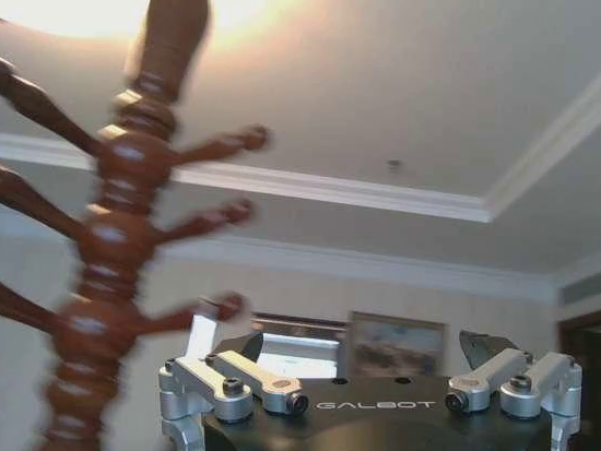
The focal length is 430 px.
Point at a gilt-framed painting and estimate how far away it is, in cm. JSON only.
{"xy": [393, 347], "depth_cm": 347.2}
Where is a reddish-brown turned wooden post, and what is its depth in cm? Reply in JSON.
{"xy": [109, 247], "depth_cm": 41.1}
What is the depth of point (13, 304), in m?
0.363
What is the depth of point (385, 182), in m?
2.748
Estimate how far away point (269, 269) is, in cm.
359.8
